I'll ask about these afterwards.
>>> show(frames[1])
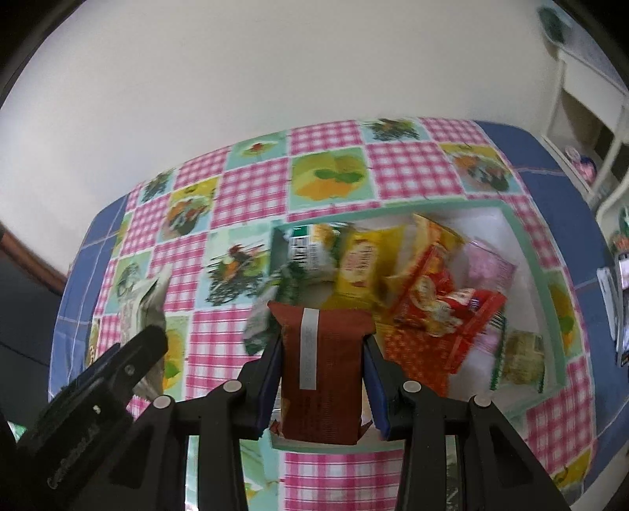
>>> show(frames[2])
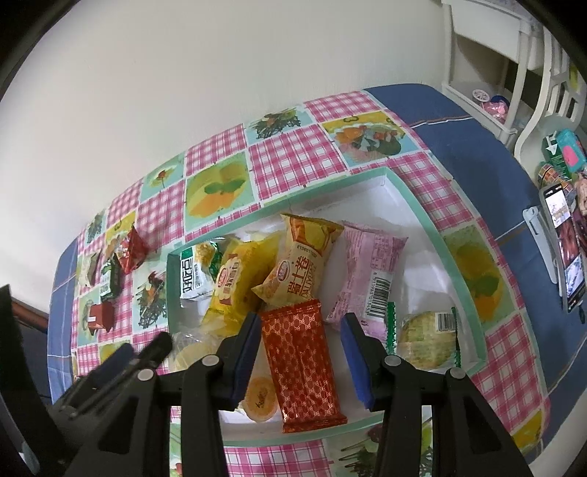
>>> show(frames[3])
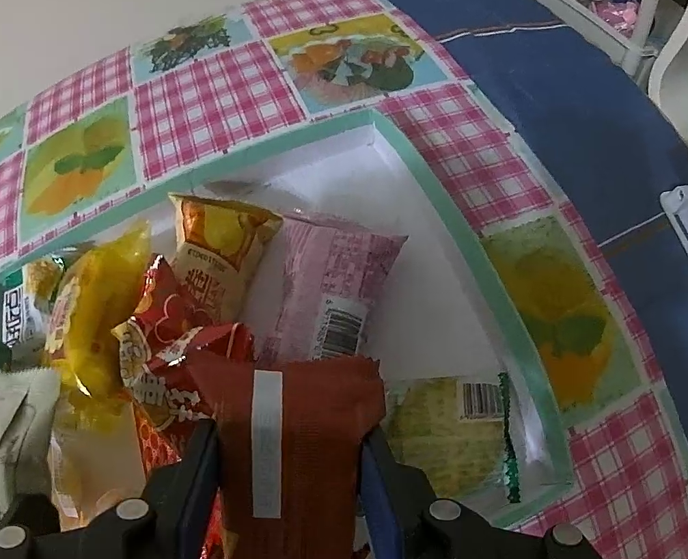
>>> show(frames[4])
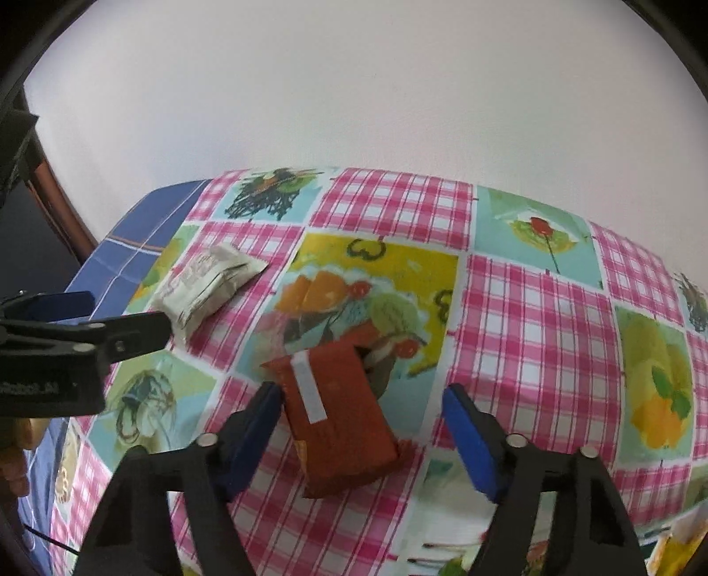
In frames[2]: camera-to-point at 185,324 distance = 23.9 cm
